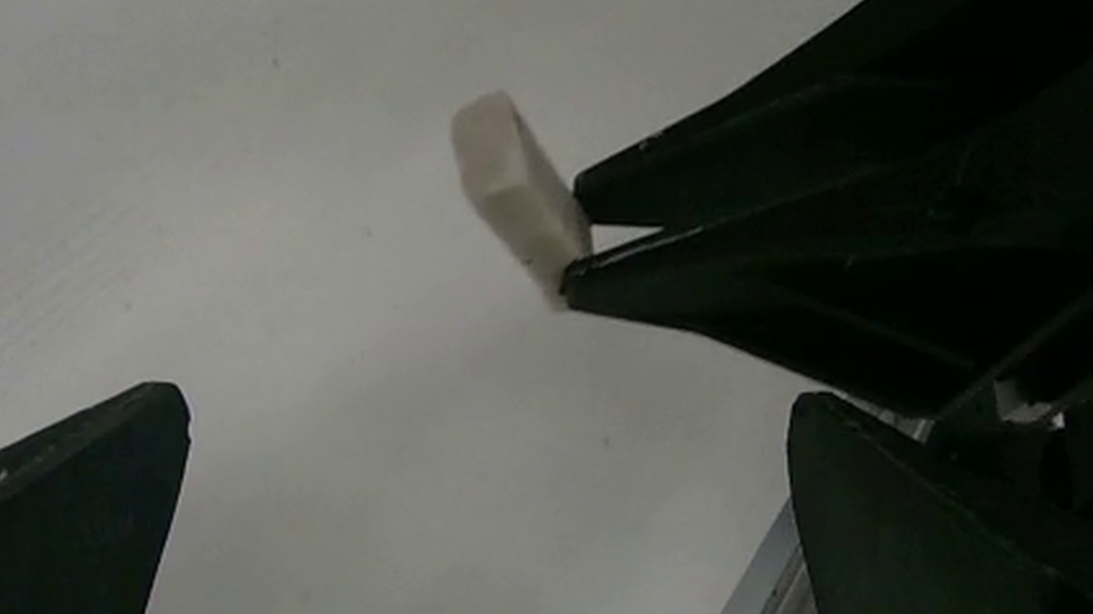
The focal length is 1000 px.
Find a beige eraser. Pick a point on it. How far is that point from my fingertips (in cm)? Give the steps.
Where the fingertips would meet: pixel (480, 407), depth ≈ 14.9 cm
Beige eraser: pixel (518, 194), depth ≈ 17.2 cm
Forward = object depth − fingertip depth = 17.2 − 14.9 = 2.3 cm
Right of the fingertips ≈ 0.6 cm
Down from the fingertips ≈ -3.4 cm
Total distance = √(forward² + right² + down²) = √(2.3² + 0.6² + (-3.4)²) = 4.1 cm
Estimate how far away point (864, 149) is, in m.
0.183
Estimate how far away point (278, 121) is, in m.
0.349
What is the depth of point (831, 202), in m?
0.169
